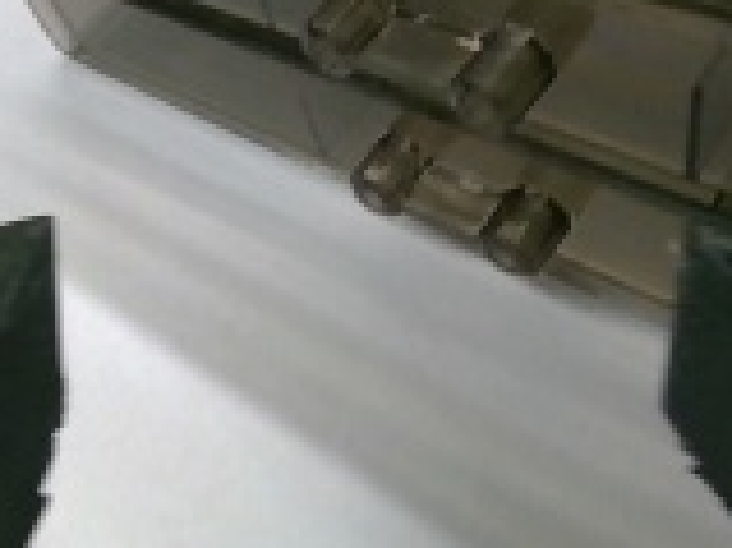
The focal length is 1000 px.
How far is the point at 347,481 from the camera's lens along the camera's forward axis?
0.161 meters

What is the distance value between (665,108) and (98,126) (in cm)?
13.6

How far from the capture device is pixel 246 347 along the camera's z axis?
0.585 feet

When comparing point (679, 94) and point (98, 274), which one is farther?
point (98, 274)

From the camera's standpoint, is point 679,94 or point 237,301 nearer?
point 679,94

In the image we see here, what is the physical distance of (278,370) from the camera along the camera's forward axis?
175 mm

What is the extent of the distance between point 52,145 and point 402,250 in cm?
8.8

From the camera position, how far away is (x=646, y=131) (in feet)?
0.416

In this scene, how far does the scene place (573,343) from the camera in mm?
165

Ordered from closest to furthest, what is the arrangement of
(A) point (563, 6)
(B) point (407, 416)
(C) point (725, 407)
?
(C) point (725, 407) < (A) point (563, 6) < (B) point (407, 416)

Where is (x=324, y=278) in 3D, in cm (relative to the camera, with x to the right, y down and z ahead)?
(-0.8, 0.1, 18.3)

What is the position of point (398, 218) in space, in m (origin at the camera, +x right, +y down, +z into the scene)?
(0.005, -0.010, 0.186)

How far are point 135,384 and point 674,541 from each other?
0.093 metres

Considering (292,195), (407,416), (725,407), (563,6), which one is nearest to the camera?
(725,407)

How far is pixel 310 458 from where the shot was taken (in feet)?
0.540

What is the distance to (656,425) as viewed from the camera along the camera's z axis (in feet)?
0.509

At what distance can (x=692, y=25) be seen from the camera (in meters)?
0.108

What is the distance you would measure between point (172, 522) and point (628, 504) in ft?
0.234

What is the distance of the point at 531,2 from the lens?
0.393 ft

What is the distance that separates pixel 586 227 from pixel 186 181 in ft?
0.284

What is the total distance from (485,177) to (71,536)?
9.1 cm

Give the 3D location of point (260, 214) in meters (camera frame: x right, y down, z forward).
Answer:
(-0.021, -0.012, 0.194)

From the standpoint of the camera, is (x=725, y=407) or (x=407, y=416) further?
(x=407, y=416)
